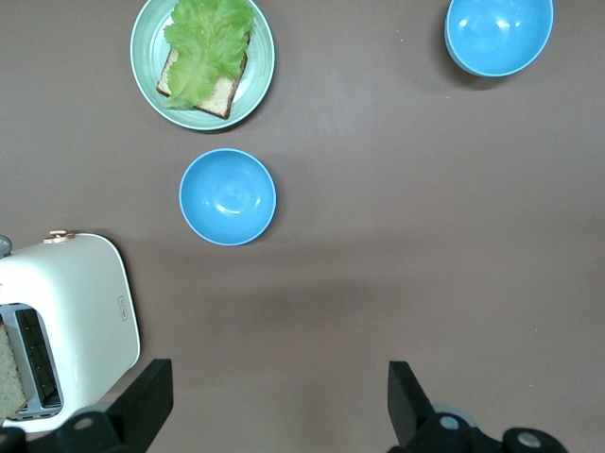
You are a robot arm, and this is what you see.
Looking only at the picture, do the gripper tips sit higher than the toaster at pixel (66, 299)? no
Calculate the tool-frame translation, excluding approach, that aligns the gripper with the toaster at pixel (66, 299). left: 276 mm, down: 44 mm
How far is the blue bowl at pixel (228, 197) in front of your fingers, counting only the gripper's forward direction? 394 mm
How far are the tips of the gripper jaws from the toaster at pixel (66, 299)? 386 mm
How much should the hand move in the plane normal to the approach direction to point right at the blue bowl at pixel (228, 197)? left: 106 mm, up: 77 mm
